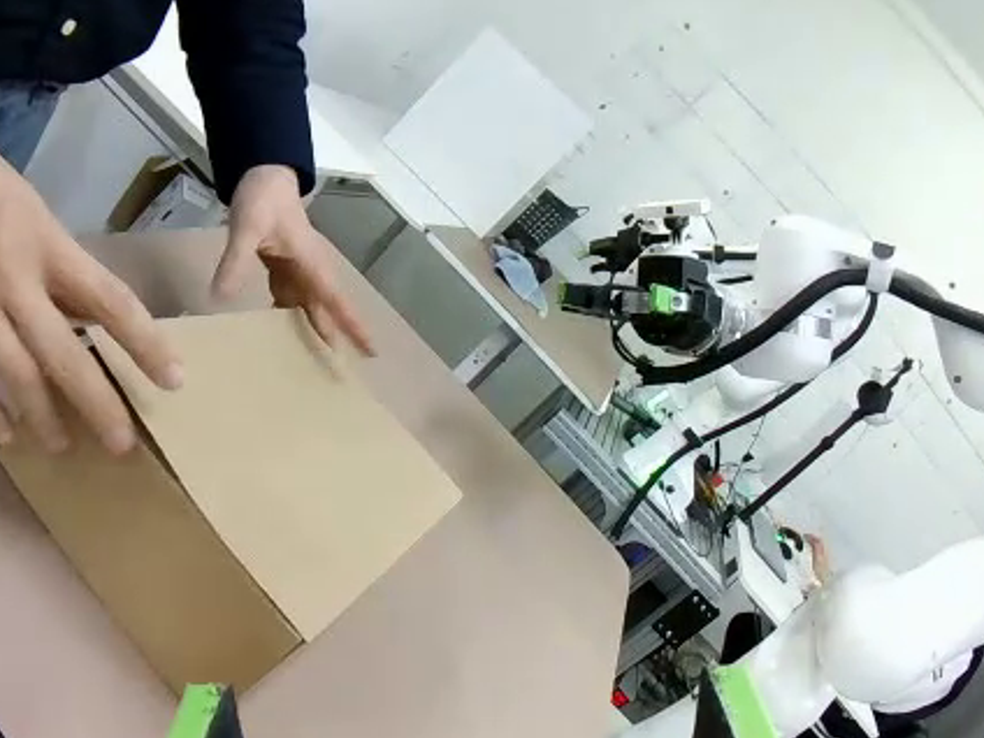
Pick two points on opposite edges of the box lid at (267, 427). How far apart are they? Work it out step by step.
Real size ≈ 18.6 cm
Edge pixels: (177, 318), (386, 570)
Size in pixels = √((386 − 177)² + (570 − 318)²) = 327 px
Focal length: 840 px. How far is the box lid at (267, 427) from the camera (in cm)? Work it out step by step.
Distance from the camera = focal length × real size / size in pixels = 840 × 18.6 / 327 = 47.8 cm
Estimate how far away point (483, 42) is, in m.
2.040
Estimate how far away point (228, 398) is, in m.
0.456
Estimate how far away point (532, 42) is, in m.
3.118
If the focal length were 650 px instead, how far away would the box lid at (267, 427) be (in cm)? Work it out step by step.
Distance from the camera = focal length × real size / size in pixels = 650 × 18.6 / 327 = 37.0 cm
